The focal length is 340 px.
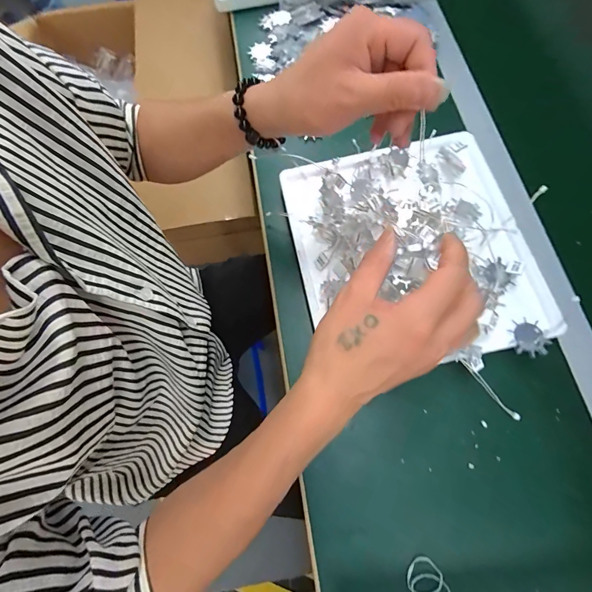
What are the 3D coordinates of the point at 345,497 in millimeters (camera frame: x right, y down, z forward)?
(50, 204, 340)

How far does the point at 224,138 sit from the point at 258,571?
1.05 meters

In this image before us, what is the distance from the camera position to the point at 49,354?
0.19m

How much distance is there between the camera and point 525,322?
0.34 meters

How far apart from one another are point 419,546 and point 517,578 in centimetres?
8.4

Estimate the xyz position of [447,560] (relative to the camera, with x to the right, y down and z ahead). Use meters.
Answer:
(0.136, 0.236, 0.301)

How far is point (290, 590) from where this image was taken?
0.90m

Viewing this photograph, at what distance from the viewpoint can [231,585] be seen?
34.72 inches

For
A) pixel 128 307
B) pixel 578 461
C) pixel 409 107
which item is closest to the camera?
pixel 409 107

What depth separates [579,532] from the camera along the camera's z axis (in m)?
0.31

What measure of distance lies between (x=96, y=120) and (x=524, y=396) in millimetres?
489

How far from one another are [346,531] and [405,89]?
38.5 centimetres

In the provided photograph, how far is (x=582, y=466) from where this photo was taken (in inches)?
12.81

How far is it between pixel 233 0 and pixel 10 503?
70.9 cm

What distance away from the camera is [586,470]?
32.4cm

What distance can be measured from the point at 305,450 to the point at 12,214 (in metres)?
0.24

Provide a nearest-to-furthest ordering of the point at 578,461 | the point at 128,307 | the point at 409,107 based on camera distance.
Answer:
1. the point at 409,107
2. the point at 128,307
3. the point at 578,461

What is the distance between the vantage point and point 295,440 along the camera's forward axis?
0.24 meters

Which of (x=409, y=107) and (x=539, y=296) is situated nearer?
(x=409, y=107)

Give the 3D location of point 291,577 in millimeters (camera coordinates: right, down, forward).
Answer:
(-12, 745, 890)

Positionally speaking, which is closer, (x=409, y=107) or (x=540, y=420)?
(x=409, y=107)

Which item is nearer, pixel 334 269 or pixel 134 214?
pixel 134 214

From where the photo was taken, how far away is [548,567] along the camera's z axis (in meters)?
0.30
